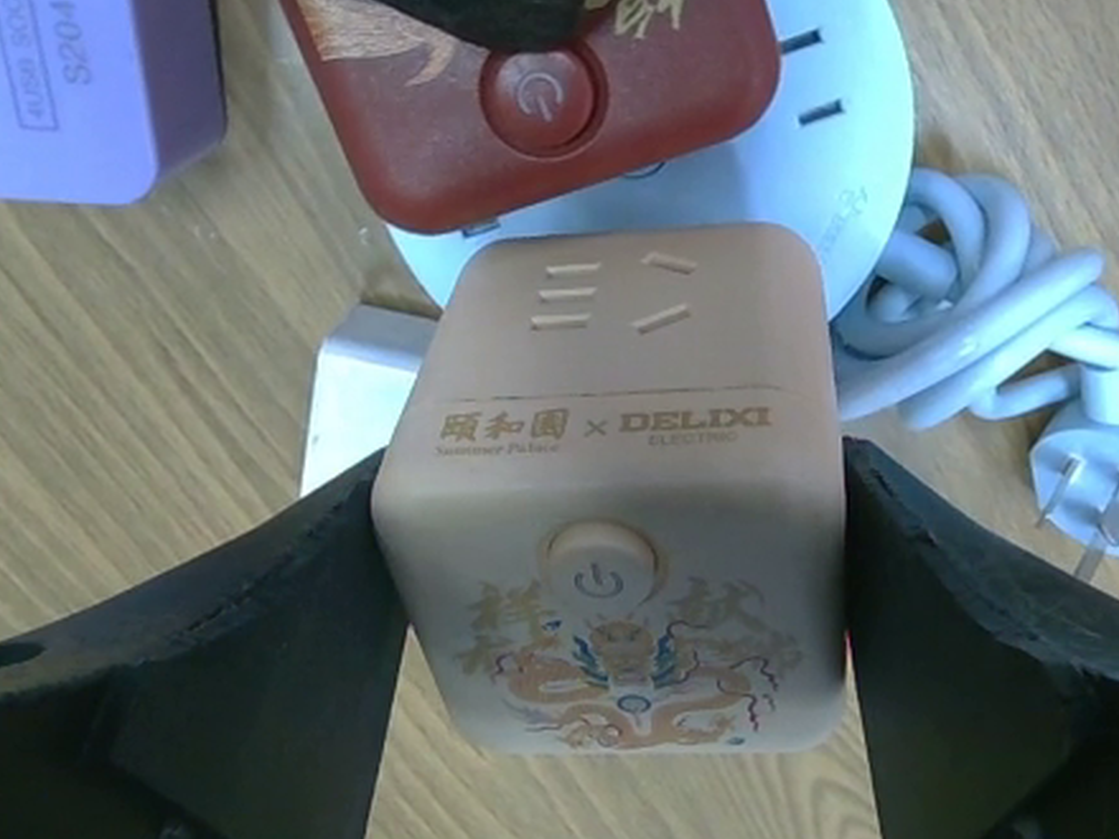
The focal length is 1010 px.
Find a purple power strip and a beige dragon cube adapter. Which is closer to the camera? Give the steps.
Purple power strip: at (39, 47), depth ≈ 17.2 cm
Beige dragon cube adapter: at (611, 504), depth ≈ 11.3 cm
Compare the depths: 11.3 < 17.2
Answer: beige dragon cube adapter
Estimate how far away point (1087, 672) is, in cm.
6.4
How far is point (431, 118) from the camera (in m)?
0.122
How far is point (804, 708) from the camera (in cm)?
13.0
